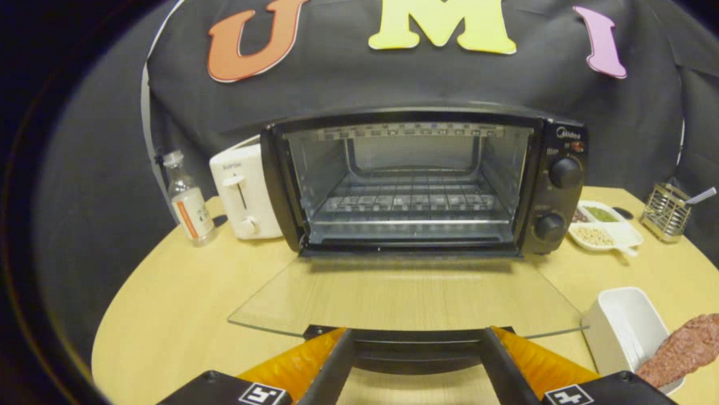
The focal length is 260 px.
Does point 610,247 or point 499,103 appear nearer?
point 610,247

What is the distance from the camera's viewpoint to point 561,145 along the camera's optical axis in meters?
0.188

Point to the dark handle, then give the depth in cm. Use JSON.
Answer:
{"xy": [416, 348], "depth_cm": 12.3}

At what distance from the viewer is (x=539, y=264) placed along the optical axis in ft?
0.848

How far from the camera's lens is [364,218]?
13.23 inches

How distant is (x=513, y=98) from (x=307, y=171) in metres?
0.504

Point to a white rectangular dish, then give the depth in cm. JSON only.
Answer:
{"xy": [625, 325], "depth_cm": 12.2}

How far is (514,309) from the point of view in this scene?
0.669ft

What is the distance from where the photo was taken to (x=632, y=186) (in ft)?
1.554

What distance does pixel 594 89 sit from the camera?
402 millimetres

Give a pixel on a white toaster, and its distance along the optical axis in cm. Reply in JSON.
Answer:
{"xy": [245, 192], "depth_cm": 35.3}

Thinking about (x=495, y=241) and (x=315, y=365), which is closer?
(x=315, y=365)

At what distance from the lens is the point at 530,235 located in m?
0.243

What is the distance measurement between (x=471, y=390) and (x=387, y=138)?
45.0 centimetres

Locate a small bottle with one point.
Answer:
(191, 208)

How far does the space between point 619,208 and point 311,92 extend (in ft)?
2.467

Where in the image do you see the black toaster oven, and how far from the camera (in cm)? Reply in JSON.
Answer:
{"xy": [554, 180], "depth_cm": 20.3}

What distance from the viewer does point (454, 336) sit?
122mm

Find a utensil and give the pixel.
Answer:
(666, 211)

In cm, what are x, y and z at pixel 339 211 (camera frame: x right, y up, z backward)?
(-2.7, -1.3, -35.4)

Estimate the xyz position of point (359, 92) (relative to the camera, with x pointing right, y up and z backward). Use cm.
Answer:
(-1.4, 28.8, -54.3)

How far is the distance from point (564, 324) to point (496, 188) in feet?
0.769
